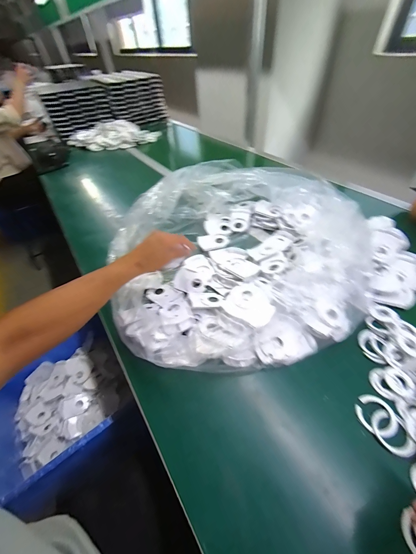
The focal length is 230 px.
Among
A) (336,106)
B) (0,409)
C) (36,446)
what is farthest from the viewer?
(336,106)

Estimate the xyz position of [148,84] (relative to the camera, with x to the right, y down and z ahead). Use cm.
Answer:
(-40.0, -128.7, 153.2)

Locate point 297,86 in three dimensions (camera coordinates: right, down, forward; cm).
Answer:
(59.3, -126.1, 151.5)

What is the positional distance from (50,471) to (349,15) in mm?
2276

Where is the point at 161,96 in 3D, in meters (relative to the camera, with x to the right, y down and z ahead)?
(-0.326, -1.256, 1.599)

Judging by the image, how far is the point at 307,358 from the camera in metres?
0.406

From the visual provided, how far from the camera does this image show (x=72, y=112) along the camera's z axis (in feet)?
5.061

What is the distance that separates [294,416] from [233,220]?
514 millimetres

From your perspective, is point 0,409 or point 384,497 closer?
point 384,497

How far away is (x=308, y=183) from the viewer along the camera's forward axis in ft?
2.121

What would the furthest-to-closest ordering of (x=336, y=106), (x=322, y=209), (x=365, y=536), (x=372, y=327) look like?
(x=336, y=106) → (x=322, y=209) → (x=372, y=327) → (x=365, y=536)

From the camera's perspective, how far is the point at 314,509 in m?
0.288

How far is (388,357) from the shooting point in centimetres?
39.1

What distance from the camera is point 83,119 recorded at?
5.180 ft

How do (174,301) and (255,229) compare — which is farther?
(255,229)

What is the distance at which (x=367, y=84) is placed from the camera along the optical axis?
4.667 feet

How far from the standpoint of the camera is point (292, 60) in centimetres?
136.9

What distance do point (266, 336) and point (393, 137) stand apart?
192.9 centimetres

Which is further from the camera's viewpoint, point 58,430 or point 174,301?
point 58,430

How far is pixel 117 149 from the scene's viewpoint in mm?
1287

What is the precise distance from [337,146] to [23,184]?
2.232 meters

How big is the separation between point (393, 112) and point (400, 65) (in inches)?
9.49

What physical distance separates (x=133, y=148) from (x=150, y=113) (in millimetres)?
593
